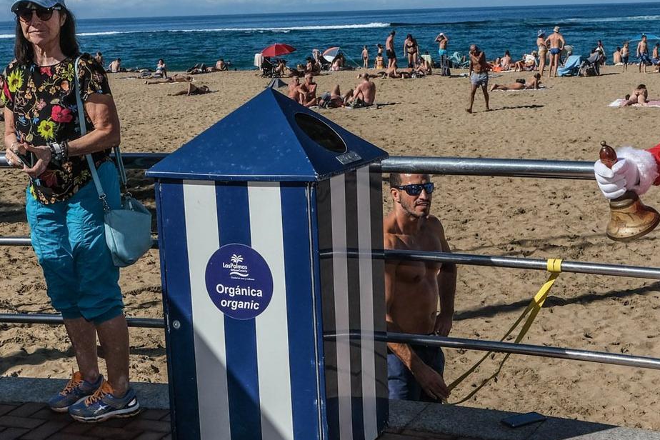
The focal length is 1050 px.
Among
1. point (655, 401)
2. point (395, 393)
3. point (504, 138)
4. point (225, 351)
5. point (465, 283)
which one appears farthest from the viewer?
point (504, 138)

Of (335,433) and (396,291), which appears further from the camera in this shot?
(396,291)

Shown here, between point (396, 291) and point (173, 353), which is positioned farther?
point (396, 291)

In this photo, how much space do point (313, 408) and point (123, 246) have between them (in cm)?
108

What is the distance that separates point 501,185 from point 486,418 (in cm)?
992

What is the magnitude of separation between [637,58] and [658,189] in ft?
102

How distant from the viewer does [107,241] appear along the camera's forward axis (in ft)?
14.0

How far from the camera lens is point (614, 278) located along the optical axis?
34.4ft

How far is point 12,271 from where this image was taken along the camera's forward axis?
10.3 metres

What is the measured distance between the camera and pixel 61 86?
4249 millimetres

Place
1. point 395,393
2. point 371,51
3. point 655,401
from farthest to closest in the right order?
point 371,51 → point 655,401 → point 395,393

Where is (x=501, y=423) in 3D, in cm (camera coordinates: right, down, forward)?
(71, 84, 434)

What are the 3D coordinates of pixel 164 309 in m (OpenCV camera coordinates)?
(-0.60, 0.33, 3.81)

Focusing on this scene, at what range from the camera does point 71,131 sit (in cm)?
425

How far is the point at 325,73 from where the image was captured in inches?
1421

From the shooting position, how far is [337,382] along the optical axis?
3811mm

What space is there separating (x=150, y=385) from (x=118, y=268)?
847 mm

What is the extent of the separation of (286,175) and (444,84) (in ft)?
89.5

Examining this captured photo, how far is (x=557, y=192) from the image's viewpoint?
1342 centimetres

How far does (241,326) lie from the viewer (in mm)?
3775

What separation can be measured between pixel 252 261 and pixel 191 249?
25cm

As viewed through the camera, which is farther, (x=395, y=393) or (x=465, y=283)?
(x=465, y=283)

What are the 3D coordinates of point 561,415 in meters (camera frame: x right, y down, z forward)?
(1.53, 1.29, 6.96)
